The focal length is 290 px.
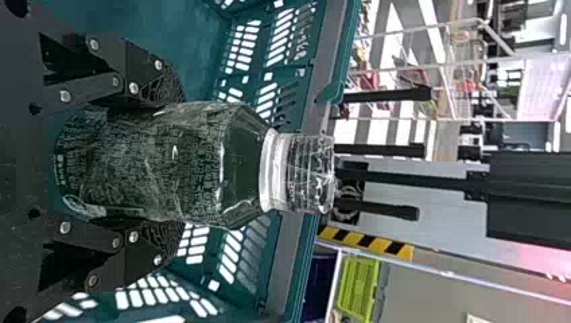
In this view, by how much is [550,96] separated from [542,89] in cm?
7.6

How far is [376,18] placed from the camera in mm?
2953

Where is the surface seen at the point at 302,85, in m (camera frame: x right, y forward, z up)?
(0.016, 0.369, 0.094)

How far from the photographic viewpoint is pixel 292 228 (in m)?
0.322

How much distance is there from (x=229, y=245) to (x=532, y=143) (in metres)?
7.222

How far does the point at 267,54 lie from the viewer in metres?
0.423

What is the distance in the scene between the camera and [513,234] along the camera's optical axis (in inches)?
41.27

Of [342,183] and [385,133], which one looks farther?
[385,133]

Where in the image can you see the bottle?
(169,162)

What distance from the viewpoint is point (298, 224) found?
1.049ft

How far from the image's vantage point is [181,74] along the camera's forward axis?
1.473 feet

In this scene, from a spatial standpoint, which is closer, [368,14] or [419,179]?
[419,179]

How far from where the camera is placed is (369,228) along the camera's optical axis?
2.011 metres

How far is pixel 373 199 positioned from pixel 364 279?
620 millimetres

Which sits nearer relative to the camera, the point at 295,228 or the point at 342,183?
the point at 295,228

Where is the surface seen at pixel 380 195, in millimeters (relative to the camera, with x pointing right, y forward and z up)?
(639, 2063, -251)

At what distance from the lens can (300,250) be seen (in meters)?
0.312

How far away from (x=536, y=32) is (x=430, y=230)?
16.833ft
